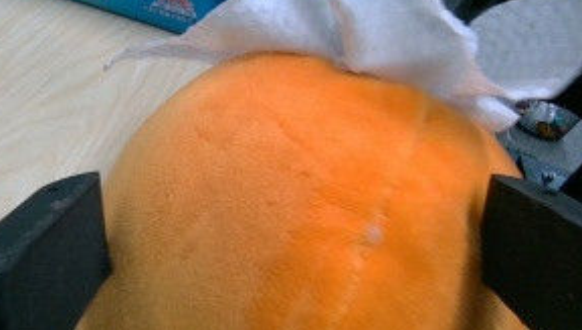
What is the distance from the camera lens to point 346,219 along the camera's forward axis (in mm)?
98

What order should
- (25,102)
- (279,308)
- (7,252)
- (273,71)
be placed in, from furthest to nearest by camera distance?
(25,102), (273,71), (279,308), (7,252)

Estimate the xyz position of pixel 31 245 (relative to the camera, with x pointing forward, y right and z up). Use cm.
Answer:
(6.2, -3.9, -1.2)

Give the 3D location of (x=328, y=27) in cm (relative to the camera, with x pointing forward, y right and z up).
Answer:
(11.7, 1.0, 3.6)

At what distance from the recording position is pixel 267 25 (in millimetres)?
117

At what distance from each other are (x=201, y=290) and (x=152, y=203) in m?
0.023

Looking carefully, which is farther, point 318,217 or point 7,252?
point 318,217

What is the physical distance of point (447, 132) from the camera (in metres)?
0.100

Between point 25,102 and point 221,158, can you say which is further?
point 25,102

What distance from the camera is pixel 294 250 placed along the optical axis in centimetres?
9.4

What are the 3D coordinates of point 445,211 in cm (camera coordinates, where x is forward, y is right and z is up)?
(9.3, 3.1, -1.0)

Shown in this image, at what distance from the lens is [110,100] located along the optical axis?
0.234 metres

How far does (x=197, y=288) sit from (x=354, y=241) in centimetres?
3.5

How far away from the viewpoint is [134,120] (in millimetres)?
227

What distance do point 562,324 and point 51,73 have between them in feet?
0.839

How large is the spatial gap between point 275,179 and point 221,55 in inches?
1.79

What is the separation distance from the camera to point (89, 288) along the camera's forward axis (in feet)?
0.274

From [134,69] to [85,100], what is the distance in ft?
0.132

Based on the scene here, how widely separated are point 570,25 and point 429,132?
38 mm

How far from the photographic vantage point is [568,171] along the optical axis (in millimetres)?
1459

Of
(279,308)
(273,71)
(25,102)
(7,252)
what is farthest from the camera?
(25,102)

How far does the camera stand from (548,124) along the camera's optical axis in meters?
1.554

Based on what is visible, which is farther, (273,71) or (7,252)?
(273,71)
